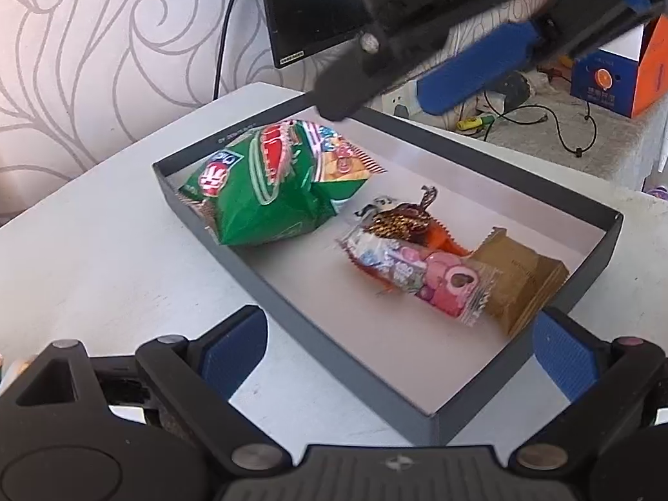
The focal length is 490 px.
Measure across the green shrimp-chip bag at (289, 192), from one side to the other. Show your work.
True size ≈ 7.7 cm
Edges: (241, 135), (318, 226)
Size in the image = √((318 − 241)² + (226 − 135)²) = 119 px
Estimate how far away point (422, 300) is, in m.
0.256
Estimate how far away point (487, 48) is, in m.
0.176
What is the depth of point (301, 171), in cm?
30.0
